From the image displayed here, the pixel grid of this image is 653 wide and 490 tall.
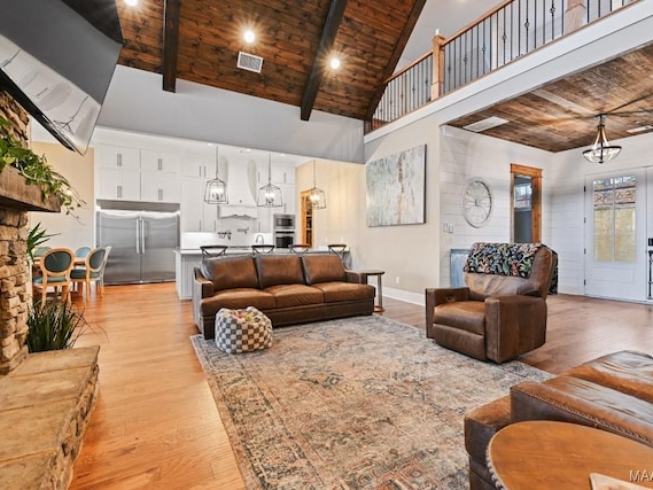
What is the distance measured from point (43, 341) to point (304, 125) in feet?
17.0

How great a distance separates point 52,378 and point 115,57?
2437 millimetres

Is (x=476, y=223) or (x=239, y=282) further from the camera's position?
(x=476, y=223)

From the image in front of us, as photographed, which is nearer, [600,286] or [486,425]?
[486,425]

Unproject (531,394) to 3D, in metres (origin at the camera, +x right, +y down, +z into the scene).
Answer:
(0.68, 0.49, 1.07)

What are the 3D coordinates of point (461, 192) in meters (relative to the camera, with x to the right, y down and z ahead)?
(2.19, -0.85, 5.26)

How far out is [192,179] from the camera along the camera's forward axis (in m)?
8.22

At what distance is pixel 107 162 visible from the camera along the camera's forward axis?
7429 millimetres

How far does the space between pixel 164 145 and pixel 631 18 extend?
7916 mm

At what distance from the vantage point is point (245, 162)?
870cm

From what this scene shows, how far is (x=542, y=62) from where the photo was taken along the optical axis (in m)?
3.64

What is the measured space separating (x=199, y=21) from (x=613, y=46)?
5.06m

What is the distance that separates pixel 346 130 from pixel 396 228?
233 cm

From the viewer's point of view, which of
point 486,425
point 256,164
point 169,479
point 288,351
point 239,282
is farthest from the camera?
point 256,164

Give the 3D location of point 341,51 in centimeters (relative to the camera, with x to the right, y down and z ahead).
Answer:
(27, -331, 564)

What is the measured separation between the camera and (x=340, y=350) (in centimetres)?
316

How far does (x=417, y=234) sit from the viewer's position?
5.50 metres

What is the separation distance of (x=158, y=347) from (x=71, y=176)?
6.01 meters

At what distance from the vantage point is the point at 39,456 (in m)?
1.23

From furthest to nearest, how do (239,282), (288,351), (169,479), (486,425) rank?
1. (239,282)
2. (288,351)
3. (169,479)
4. (486,425)

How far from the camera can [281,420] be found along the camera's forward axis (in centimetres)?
198

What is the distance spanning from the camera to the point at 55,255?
16.0ft

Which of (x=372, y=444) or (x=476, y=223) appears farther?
(x=476, y=223)
